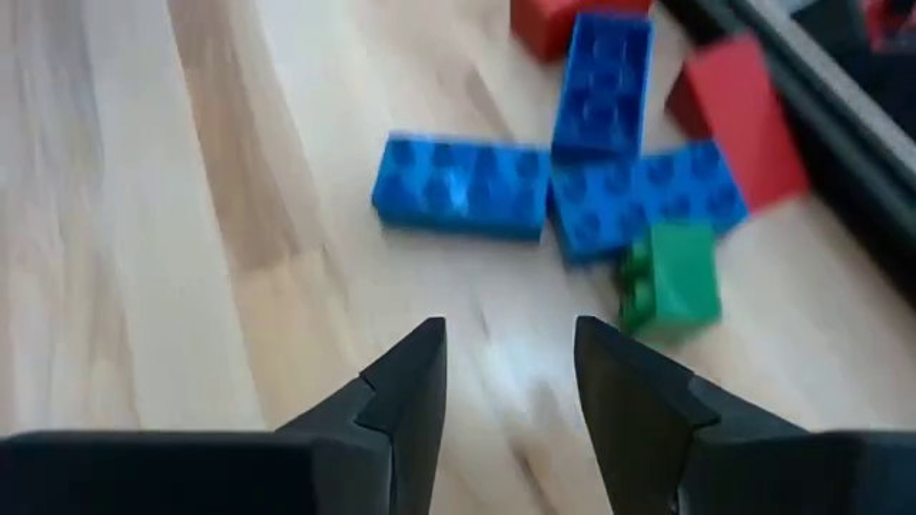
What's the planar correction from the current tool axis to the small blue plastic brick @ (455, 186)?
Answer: Left: 1.4cm, up: 2.1cm.
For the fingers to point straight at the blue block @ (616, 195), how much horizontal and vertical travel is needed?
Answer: Right: 4.2cm, up: 2.0cm.
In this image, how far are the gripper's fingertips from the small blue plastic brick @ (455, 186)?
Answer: Approximately 7.6cm.
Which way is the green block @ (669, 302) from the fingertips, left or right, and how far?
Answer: Right: 5.0cm.
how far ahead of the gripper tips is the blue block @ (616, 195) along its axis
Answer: Approximately 6.3cm.
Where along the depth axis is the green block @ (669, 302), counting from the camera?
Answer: Approximately 13.7cm.
